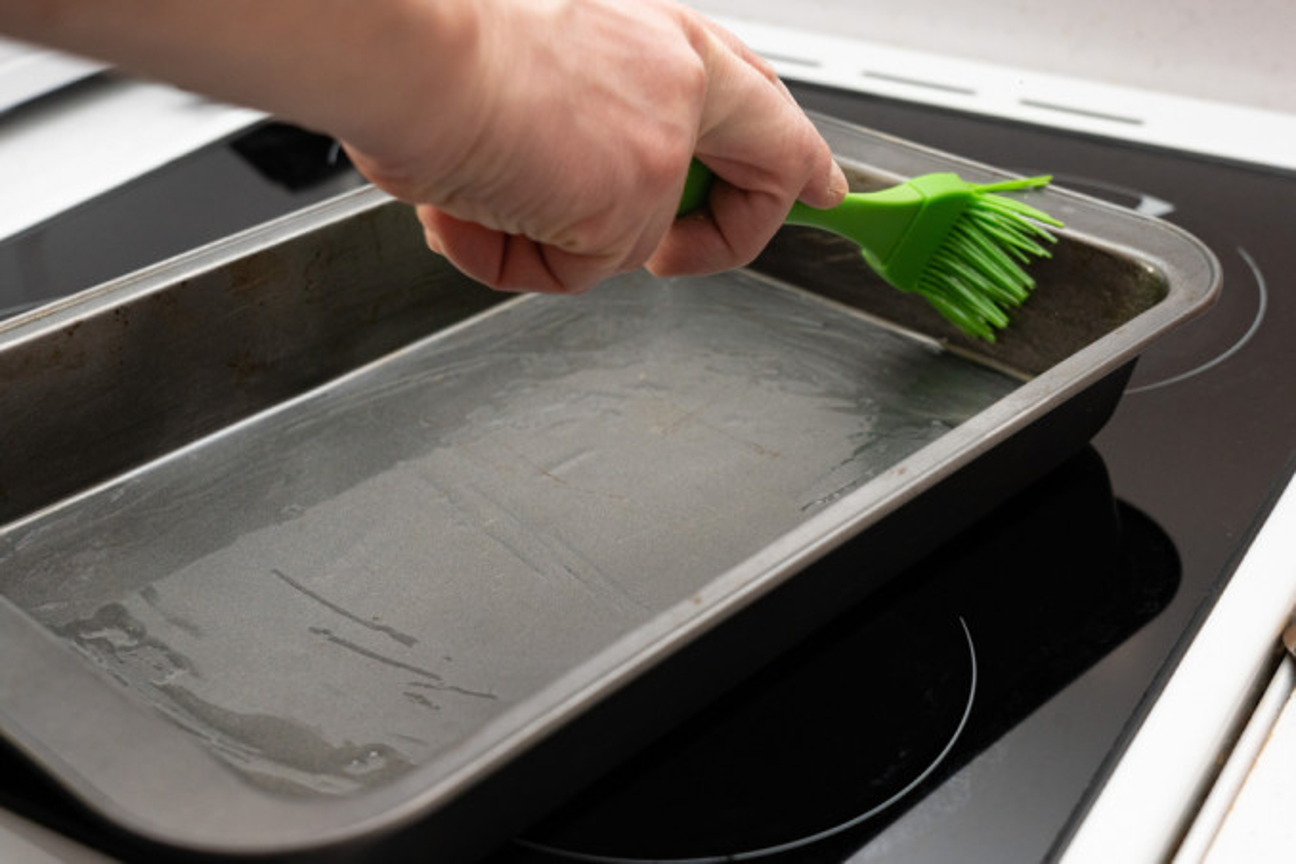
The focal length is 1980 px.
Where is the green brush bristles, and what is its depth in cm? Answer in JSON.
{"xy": [987, 259], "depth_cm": 54.3}
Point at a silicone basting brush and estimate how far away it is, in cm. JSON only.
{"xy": [935, 241], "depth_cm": 54.6}
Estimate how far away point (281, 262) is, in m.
0.526
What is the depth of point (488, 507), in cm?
51.6
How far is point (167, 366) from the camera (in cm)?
51.4
